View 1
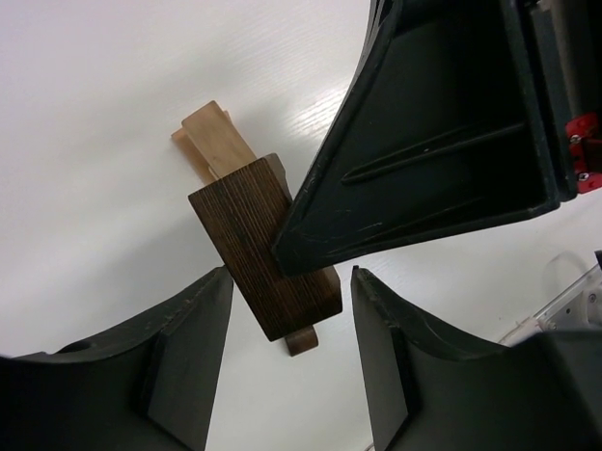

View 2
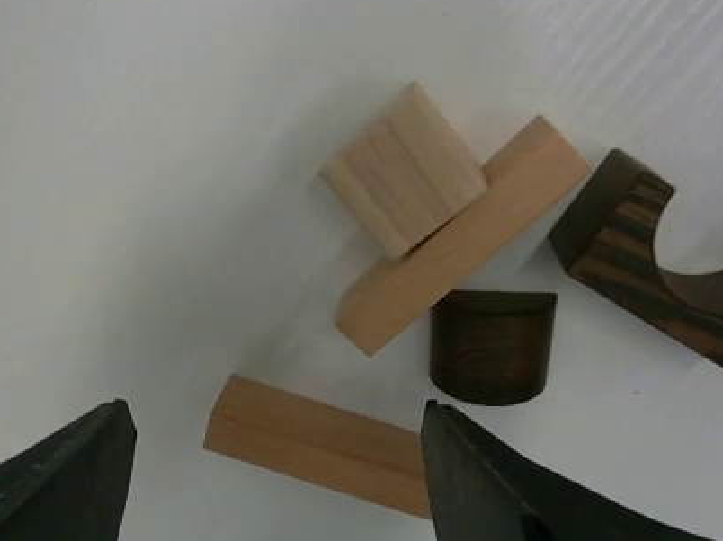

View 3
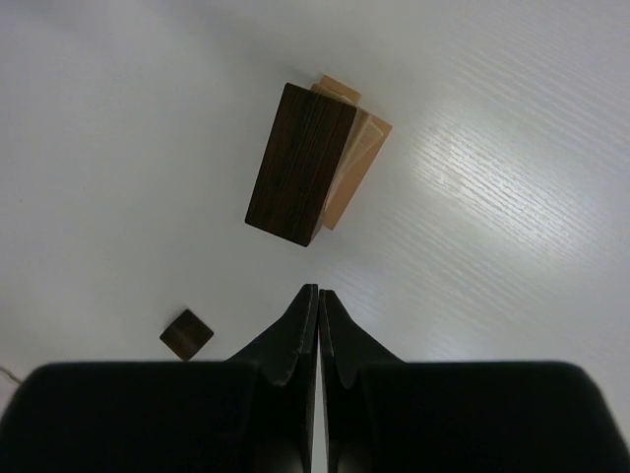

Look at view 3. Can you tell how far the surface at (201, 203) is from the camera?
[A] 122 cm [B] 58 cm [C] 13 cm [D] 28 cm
[D] 28 cm
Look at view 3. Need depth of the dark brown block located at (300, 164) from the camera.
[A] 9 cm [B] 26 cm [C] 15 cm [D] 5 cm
[C] 15 cm
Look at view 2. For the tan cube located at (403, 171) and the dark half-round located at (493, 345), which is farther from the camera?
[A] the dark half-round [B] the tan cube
[A] the dark half-round
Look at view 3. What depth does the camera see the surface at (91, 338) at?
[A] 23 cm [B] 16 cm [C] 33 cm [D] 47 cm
[C] 33 cm
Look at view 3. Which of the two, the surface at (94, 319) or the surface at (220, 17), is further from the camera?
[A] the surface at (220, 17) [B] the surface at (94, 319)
[B] the surface at (94, 319)
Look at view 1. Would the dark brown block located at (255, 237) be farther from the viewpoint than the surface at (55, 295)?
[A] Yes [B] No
[B] No
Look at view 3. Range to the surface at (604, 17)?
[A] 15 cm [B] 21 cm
[B] 21 cm
